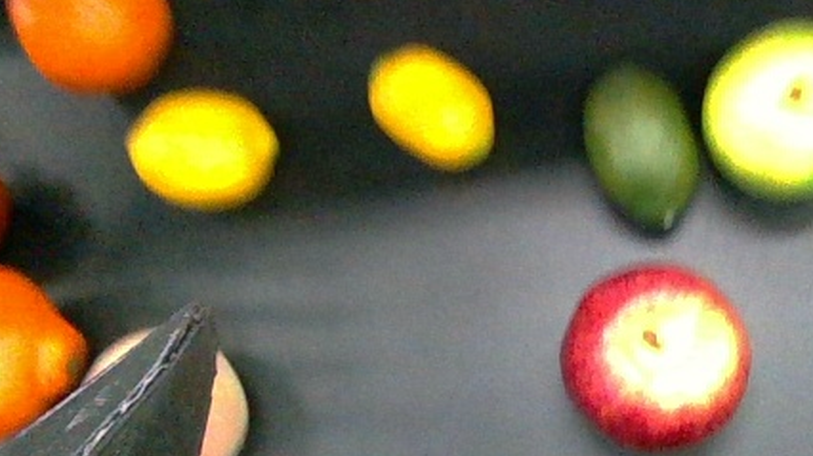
[request] How far is the smaller yellow oval fruit at pixel (430, 105) displaced sideways from the gripper fingers in cm?
[reply] Best guess: 2.4 cm left.
[request] Would the gripper still be short of the smaller yellow oval fruit at pixel (430, 105) after advancing 20 cm in the direction it points? Write 1 for yes and 0 for no.
[reply] 1
